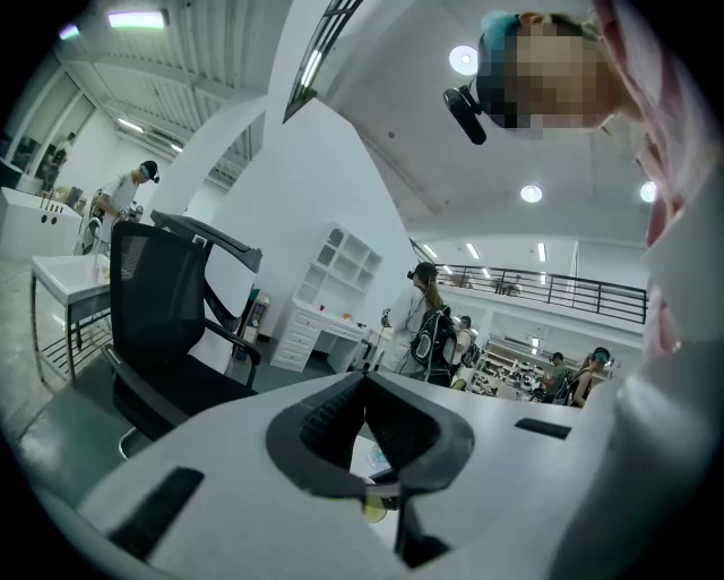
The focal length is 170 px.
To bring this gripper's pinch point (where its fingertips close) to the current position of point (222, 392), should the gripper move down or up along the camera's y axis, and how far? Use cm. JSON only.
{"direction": "down", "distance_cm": 39.1}

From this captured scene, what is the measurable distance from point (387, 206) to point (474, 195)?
14.513ft

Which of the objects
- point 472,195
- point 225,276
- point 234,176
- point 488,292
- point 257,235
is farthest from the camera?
point 472,195

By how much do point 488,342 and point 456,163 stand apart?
17.243ft

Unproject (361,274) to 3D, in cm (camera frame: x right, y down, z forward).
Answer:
(0.7, -21.1, 252.2)

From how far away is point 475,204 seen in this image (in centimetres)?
511.5

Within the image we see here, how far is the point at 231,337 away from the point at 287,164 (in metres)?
2.209

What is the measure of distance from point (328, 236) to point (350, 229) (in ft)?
1.547

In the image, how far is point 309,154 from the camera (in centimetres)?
193.2

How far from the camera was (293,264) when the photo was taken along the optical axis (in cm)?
210.3

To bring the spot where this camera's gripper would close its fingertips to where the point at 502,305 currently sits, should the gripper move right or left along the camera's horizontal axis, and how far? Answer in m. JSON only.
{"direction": "right", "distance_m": 3.653}

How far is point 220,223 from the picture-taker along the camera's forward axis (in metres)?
1.581

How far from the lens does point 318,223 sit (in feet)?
7.138

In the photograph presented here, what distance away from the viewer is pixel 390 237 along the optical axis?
111.37 inches

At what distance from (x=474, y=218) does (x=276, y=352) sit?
686.9 centimetres

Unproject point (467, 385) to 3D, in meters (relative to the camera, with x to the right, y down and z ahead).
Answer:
(2.654, 2.410, 3.493)

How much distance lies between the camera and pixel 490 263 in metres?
6.168

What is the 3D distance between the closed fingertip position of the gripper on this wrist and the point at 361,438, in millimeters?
523

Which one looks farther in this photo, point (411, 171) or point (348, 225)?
point (411, 171)

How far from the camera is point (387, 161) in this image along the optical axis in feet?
16.453

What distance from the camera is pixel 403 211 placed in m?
7.297

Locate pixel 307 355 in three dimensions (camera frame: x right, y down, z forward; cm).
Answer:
(-61.5, 75.8, 182.8)

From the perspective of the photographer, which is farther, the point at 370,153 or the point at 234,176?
the point at 370,153

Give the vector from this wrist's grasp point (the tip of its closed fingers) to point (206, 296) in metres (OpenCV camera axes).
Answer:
(-0.763, -0.017, 0.555)

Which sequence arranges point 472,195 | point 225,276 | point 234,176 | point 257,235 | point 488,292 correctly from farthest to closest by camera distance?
point 472,195 > point 488,292 > point 234,176 > point 257,235 > point 225,276

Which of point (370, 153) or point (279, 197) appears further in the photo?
point (370, 153)

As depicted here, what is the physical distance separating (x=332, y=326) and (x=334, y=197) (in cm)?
175.2
